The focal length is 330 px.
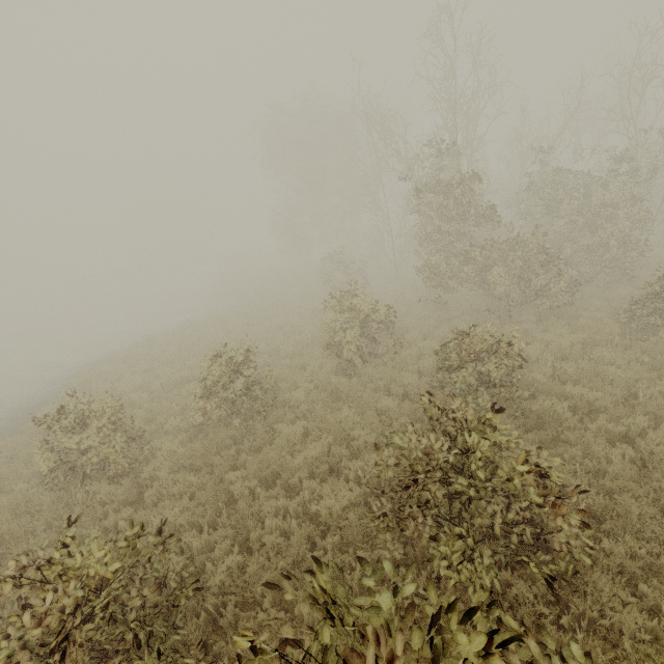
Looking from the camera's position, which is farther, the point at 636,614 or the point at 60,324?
the point at 60,324

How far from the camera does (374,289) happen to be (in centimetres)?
1822

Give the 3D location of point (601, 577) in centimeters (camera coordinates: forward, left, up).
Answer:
(387, -313, -286)

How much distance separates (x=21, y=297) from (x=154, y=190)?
34736mm

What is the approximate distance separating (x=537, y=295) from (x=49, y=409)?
53.0ft

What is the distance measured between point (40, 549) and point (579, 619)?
5.83 meters

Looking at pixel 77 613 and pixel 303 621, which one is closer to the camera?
pixel 77 613

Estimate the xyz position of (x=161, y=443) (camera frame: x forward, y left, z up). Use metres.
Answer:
(8.36, 4.30, -2.81)

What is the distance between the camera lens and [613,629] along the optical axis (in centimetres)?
356

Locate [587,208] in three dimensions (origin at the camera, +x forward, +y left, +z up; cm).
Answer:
(1366, -1052, 510)

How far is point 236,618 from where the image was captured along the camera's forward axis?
4.43 meters

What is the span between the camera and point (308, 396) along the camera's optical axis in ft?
30.2

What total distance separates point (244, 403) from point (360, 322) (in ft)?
14.0

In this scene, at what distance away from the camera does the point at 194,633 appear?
158 inches

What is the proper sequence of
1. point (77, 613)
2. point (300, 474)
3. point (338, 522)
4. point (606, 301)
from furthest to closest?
point (606, 301)
point (300, 474)
point (338, 522)
point (77, 613)

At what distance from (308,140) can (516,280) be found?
67.3ft

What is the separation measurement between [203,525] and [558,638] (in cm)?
512

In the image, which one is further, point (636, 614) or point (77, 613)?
point (636, 614)

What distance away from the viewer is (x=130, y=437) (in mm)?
7727

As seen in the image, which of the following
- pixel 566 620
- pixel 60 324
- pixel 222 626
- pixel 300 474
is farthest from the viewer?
pixel 60 324

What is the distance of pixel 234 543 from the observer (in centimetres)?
535
